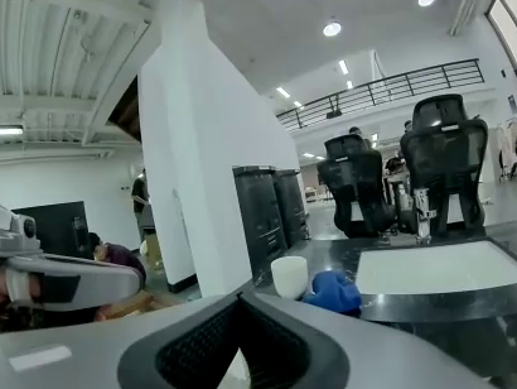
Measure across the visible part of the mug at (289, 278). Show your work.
Actual size ≈ 8.0 cm
Endpoints: (272, 281), (308, 275)
Apparent size = √((308 − 272)² + (281 − 275)²) = 36 px
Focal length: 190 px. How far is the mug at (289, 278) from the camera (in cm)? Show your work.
Depth = focal length × actual size / apparent size = 190 × 8.0 / 36 = 42.2 cm
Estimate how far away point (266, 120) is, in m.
3.316
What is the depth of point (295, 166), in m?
4.258
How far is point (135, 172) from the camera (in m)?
4.140
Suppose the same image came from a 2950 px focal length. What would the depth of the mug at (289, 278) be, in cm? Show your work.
Depth = focal length × actual size / apparent size = 2950 × 8.0 / 36 = 655.6 cm
